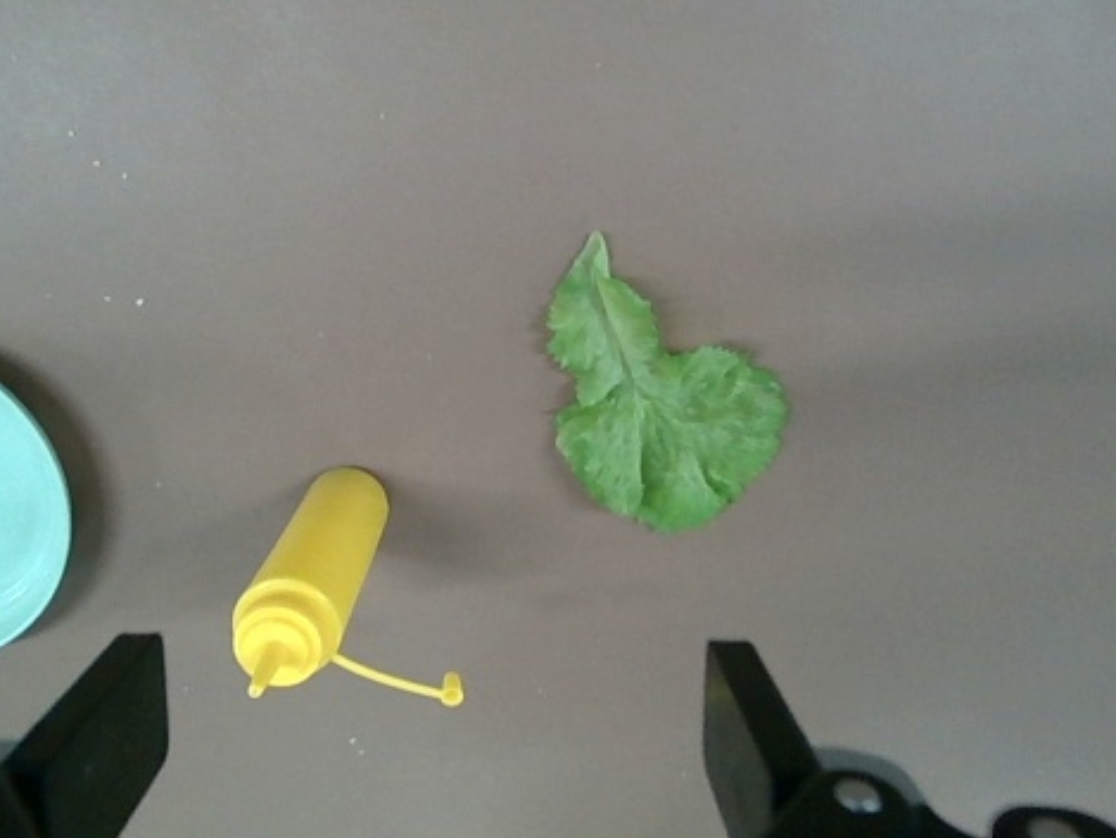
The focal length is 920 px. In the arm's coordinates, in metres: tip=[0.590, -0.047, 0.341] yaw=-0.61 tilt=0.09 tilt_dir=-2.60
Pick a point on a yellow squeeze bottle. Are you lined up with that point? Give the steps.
Yellow squeeze bottle: at (295, 606)
Going straight down, the gripper lands at: (501, 311)
Gap right in the picture ≈ -0.084 m
Gap up in the picture ≈ -0.100 m
Picture right, in the arm's axes = (cos(yaw), sin(yaw)) = (cos(-0.61), sin(-0.61)) = (0.820, -0.573)
Picture up, in the arm's axes = (-sin(yaw), cos(yaw)) = (0.573, 0.820)
Move = gap right · picture right + gap up · picture up = -0.084 · (0.820, -0.573) + (-0.100) · (0.573, 0.820) = (-0.126, -0.034) m
Goal = tip + move = (0.590, -0.047) + (-0.126, -0.034) = (0.464, -0.081) m
Distance to move = √((-0.126)² + (-0.034)²) = 0.131 m
Lined up (within 0.02 m)? 0.131 ≥ 0.02, so no
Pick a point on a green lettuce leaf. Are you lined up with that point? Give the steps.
Green lettuce leaf: at (666, 435)
Going straight down, the gripper lands at: (501, 311)
Gap right in the picture ≈ 0.089 m
Gap up in the picture ≈ -0.067 m
Picture right, in the arm's axes = (cos(yaw), sin(yaw)) = (cos(-0.61), sin(-0.61)) = (0.820, -0.573)
Picture up, in the arm's axes = (-sin(yaw), cos(yaw)) = (0.573, 0.820)
Move = gap right · picture right + gap up · picture up = 0.089 · (0.820, -0.573) + (-0.067) · (0.573, 0.820) = (0.035, -0.106) m
Goal = tip + move = (0.590, -0.047) + (0.035, -0.106) = (0.625, -0.153) m
Distance to move = √(0.035² + (-0.106)²) = 0.112 m
Lined up (within 0.02 m)? 0.112 ≥ 0.02, so no
